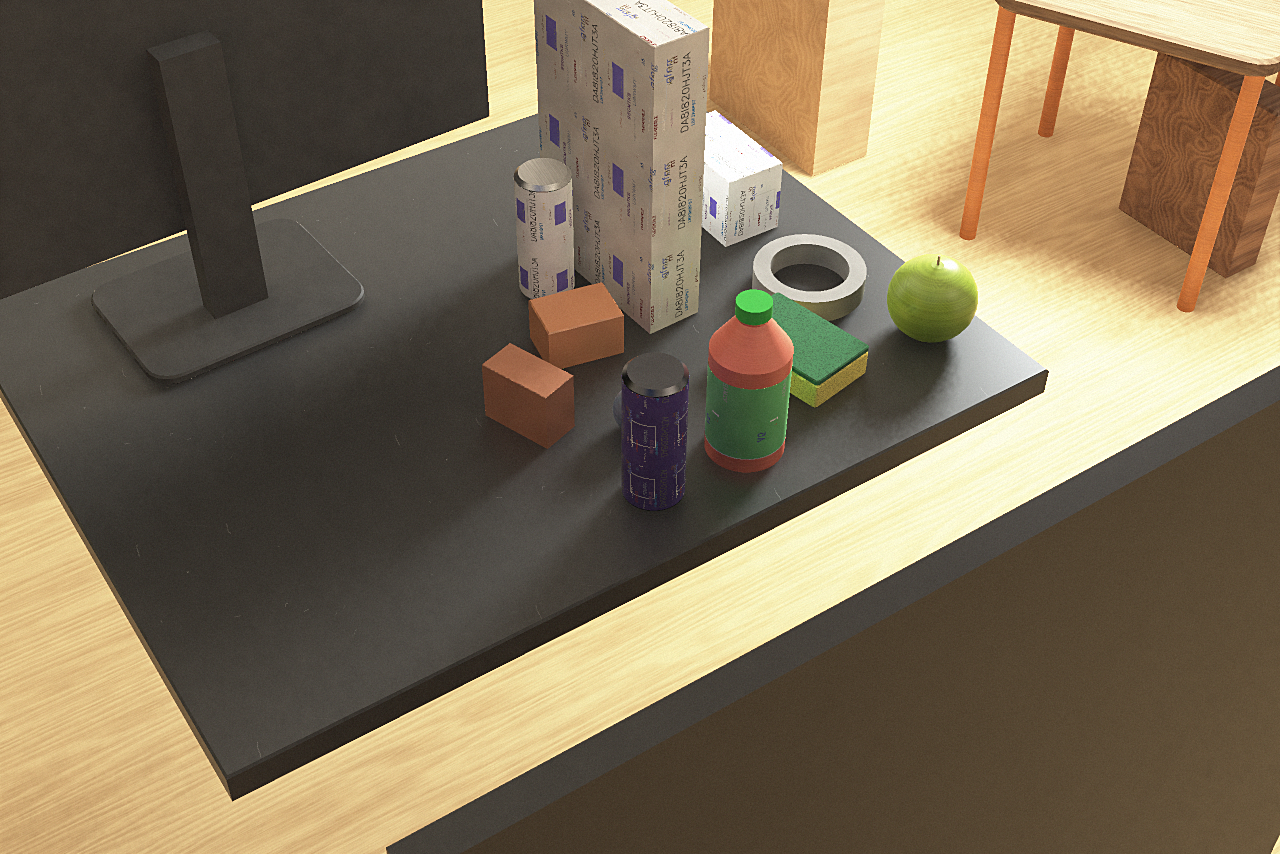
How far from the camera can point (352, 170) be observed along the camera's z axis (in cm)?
289.2

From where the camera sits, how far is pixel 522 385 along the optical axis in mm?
1357

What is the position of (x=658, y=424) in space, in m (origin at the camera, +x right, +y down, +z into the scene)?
(0.015, -0.002, 1.261)

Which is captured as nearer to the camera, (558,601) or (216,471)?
(558,601)

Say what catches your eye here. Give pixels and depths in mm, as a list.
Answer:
- bottle [748,387]: 1302 mm
- monitor [208,147]: 1390 mm

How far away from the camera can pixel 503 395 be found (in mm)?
1383

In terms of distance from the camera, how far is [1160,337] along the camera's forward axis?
2.56 meters

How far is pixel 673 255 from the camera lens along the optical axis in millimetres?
1458

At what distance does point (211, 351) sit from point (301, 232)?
0.19 metres

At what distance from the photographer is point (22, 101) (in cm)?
129.1

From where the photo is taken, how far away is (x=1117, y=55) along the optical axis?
10.551 ft

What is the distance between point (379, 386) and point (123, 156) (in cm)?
29.3

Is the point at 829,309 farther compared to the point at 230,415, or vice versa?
the point at 829,309

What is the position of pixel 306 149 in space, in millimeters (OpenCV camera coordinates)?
(-309, -257, 1487)

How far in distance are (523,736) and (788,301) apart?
2.470 feet

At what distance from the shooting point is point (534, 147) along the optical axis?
5.694ft

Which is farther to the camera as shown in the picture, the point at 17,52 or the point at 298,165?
the point at 298,165

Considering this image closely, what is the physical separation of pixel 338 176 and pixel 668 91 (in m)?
1.65
